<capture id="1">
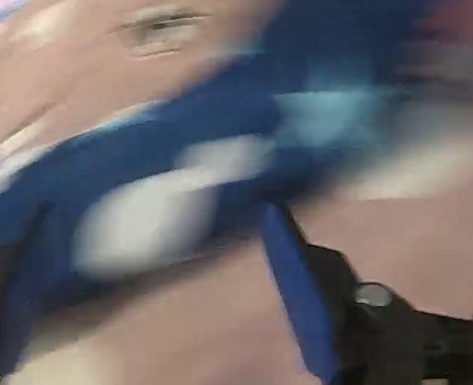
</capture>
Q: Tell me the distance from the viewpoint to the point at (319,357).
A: 7.6 cm
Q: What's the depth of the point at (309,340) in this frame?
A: 8.2 cm
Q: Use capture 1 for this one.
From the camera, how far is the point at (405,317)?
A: 7.9 cm
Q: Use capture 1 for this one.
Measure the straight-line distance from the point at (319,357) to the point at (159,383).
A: 7.8 cm
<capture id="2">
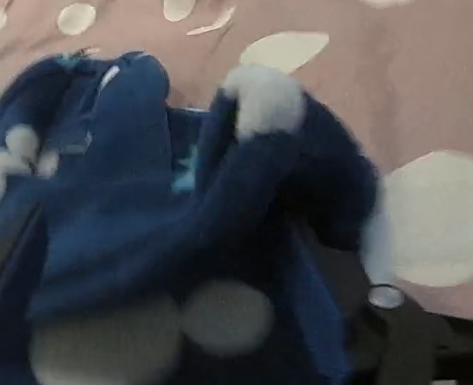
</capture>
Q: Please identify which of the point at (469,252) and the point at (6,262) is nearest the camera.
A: the point at (6,262)
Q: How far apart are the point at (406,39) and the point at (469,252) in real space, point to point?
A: 17.3 cm
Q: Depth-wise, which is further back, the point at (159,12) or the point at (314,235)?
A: the point at (159,12)
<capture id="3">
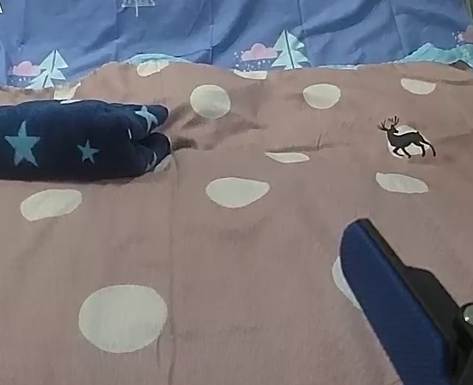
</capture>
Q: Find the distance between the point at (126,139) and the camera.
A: 51.8 cm
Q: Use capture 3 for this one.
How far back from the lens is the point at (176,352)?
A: 30.8 cm
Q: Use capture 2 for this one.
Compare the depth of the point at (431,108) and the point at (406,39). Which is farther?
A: the point at (406,39)
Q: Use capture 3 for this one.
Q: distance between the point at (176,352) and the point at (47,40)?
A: 100.3 cm
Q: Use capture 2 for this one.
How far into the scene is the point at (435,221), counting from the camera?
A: 18.6 cm
